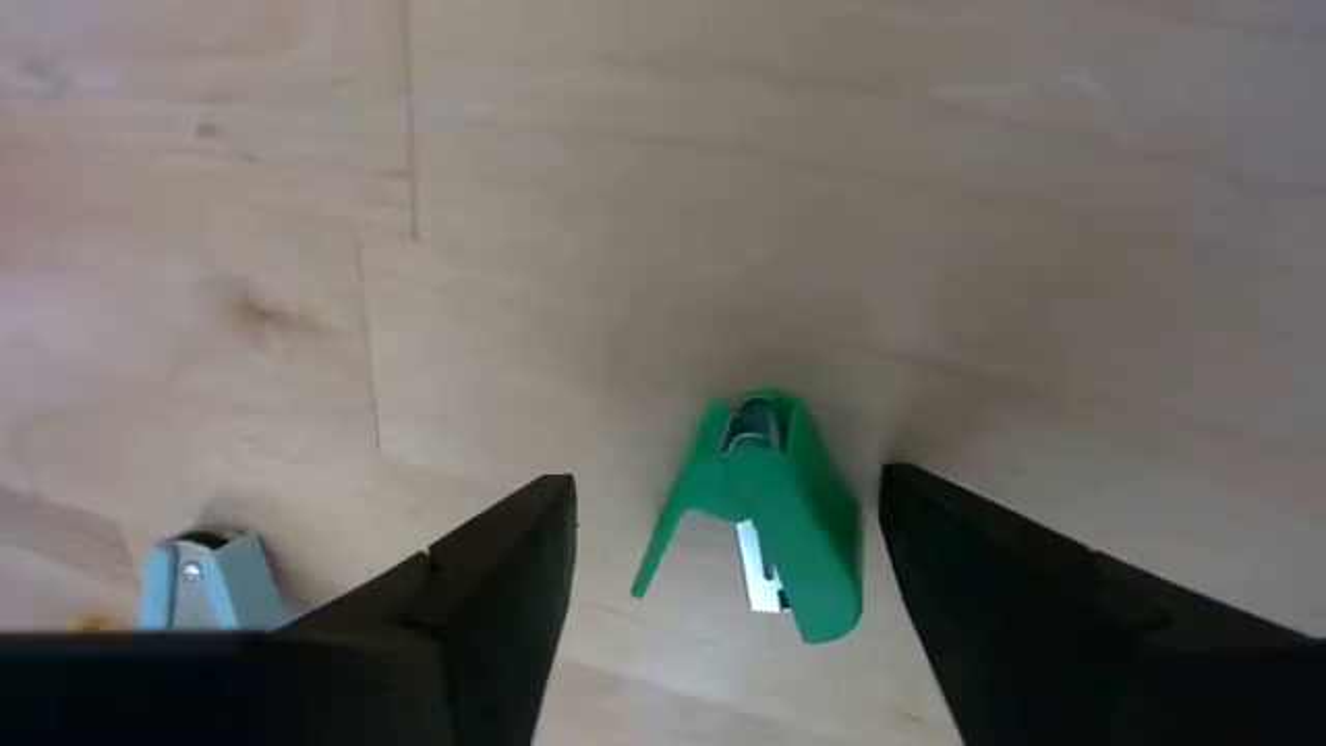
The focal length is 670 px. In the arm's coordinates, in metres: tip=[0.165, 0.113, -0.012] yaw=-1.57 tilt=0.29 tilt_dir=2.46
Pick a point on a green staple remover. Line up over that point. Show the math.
Green staple remover: at (765, 514)
Spot straight below the gripper: (733, 492)
Error right in the image ≈ 0.005 m
Error up in the image ≈ 0.007 m, after correcting for the viewing angle (in raw pixels, the point is below the landing spot)
Image right, in the arm's axes = (cos(yaw), sin(yaw)) = (cos(-1.57), sin(-1.57)) = (0.001, -1.000)
Image up, in the arm's axes = (-sin(yaw), cos(yaw)) = (1.000, 0.001)
Move = error right × image right + error up × image up = 0.005 × (0.001, -1.000) + 0.007 × (1.000, 0.001) = (0.007, -0.005) m
New position = tip + move = (0.165, 0.113) + (0.007, -0.005) = (0.172, 0.108) m
Distance to move = √(0.007² + (-0.005)²) = 0.009 m
Lined up to begin with (within 0.02 m)? 0.009 < 0.02, so yes
